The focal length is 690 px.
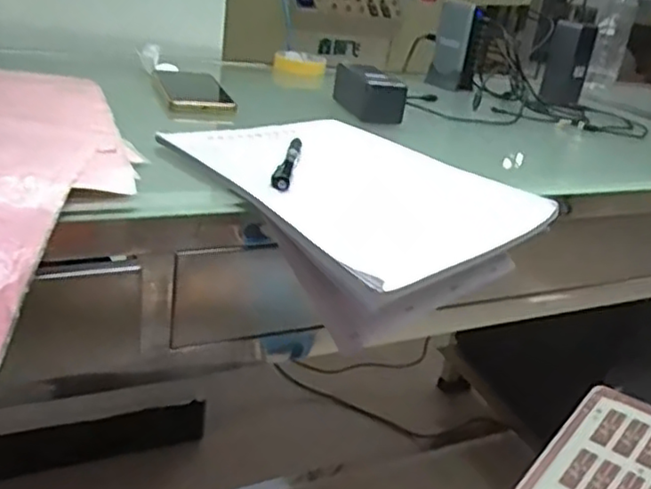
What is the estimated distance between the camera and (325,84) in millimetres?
1058

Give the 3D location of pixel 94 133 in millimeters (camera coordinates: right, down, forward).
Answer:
(-185, -89, 553)

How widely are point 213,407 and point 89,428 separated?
23.8 centimetres

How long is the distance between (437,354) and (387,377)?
12.7cm

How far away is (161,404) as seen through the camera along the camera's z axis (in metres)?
1.276

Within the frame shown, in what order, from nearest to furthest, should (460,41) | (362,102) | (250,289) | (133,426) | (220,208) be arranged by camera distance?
(220,208)
(250,289)
(362,102)
(460,41)
(133,426)

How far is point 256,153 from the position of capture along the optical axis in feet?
2.248

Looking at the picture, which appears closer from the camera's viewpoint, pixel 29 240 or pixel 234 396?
pixel 29 240

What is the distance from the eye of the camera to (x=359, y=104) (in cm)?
81.0

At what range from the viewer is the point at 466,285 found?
553mm

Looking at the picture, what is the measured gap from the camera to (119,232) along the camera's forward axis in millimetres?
487

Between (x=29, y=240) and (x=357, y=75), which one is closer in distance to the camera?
(x=29, y=240)

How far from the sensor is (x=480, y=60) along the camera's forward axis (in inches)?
43.86

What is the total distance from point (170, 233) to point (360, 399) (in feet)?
3.762

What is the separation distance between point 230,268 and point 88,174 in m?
0.130

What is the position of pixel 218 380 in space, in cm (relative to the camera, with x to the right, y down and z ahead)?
(-20.6, 26.1, 132.4)

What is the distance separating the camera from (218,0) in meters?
1.077

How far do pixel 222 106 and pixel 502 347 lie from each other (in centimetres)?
106.6

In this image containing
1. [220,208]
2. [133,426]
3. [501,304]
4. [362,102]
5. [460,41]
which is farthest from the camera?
[133,426]

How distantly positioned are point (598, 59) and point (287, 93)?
705mm

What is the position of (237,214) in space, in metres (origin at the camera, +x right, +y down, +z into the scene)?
(-0.068, -0.023, 0.528)

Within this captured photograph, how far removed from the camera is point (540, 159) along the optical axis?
1276 millimetres

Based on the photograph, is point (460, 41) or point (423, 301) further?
point (460, 41)
